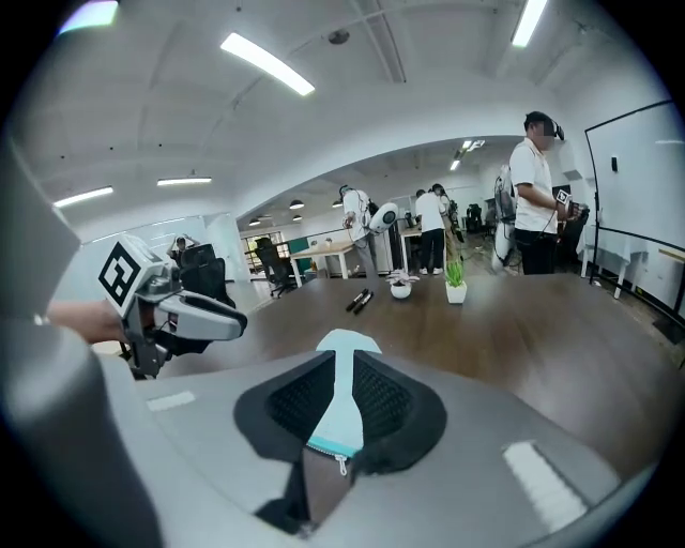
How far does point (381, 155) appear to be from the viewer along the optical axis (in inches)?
93.23

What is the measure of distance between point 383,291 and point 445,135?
279.8cm

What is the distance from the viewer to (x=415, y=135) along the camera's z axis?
194.5cm

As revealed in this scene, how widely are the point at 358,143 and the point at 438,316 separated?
10.088ft

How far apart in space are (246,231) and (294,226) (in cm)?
158.7

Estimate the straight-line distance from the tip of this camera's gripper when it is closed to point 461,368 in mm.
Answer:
249

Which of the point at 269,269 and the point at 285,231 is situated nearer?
the point at 269,269

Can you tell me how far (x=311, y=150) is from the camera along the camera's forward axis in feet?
8.950

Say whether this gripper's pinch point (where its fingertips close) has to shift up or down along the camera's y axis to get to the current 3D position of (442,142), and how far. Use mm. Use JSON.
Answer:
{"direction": "up", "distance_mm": 2093}

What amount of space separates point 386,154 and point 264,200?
120.01 inches

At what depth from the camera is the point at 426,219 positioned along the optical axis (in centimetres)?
230.6

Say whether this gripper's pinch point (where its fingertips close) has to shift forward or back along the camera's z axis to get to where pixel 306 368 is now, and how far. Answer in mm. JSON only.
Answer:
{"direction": "back", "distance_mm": 32}

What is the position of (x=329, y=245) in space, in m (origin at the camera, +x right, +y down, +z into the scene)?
(-0.262, -0.434, 2.612)

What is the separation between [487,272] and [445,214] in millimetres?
1186

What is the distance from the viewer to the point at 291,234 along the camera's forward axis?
5.101 m

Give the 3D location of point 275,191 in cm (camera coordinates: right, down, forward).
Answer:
(-165.8, -193.6, 344.7)

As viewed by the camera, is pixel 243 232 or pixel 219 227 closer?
pixel 219 227

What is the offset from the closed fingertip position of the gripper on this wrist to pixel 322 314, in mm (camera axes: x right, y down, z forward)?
(-64, 81, 396)

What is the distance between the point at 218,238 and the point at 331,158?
12.524ft

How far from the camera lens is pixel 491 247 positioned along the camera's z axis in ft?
10.454

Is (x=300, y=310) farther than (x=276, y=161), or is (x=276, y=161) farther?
(x=276, y=161)

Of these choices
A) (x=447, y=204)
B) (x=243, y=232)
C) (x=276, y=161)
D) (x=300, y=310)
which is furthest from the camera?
(x=243, y=232)

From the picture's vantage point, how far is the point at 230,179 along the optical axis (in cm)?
371.8

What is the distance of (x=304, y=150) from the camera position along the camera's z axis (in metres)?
2.781

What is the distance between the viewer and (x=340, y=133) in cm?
239.1

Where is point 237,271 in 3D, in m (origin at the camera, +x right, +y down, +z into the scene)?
(-3.189, -0.022, 4.255)

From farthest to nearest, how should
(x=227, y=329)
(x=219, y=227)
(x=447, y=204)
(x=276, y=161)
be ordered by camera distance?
(x=219, y=227) > (x=276, y=161) > (x=447, y=204) > (x=227, y=329)
